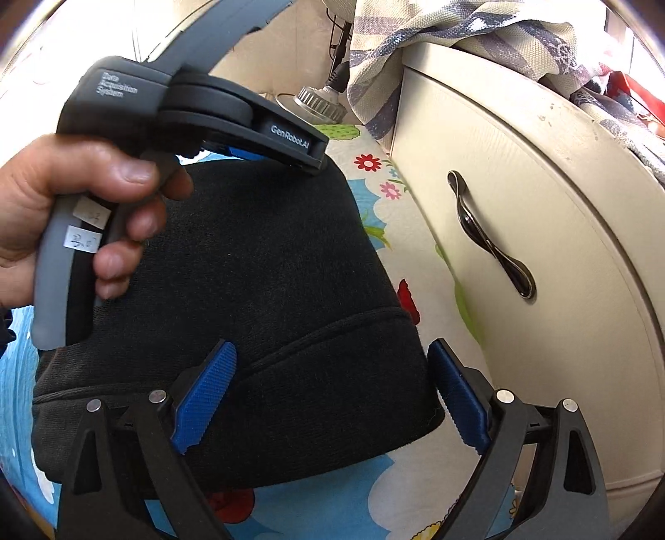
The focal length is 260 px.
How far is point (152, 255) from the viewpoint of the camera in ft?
0.420

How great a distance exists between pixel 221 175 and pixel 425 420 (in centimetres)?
19.5

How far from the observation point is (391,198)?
10.65 inches

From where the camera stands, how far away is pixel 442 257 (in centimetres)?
22.8

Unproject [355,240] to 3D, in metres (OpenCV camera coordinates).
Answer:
(0.011, -0.019, 0.140)

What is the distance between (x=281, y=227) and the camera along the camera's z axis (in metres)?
0.142

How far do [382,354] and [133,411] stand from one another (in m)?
0.098

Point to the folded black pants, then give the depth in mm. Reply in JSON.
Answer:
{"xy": [257, 270], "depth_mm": 129}

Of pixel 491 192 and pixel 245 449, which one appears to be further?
pixel 491 192

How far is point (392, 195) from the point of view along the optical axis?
274 mm

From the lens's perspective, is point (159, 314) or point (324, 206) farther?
point (324, 206)

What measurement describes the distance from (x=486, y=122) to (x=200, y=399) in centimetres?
22.9

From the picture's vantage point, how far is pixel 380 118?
0.286m

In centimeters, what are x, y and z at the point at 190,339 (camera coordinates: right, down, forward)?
(-7.1, 3.2, 10.9)

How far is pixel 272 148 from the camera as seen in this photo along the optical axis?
0.102m

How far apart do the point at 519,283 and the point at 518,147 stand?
0.087 meters

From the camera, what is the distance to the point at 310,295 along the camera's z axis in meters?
0.120

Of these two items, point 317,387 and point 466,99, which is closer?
point 317,387
